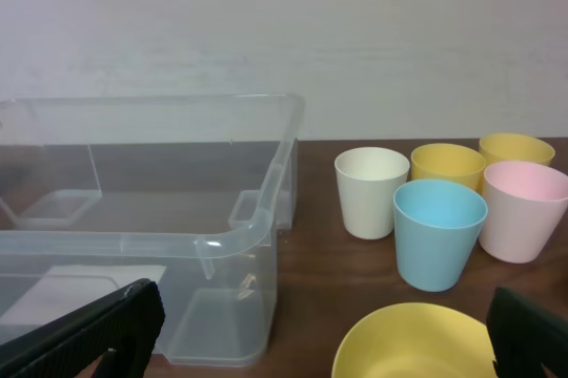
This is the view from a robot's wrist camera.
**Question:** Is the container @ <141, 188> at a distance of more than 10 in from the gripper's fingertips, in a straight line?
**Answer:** Yes

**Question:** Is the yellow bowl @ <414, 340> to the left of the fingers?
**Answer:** No

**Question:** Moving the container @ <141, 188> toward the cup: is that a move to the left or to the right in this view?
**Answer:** right

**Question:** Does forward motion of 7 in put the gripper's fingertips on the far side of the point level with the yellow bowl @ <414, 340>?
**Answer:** Yes

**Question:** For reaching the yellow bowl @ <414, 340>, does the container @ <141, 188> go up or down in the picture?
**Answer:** down

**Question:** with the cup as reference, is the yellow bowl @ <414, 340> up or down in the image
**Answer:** down

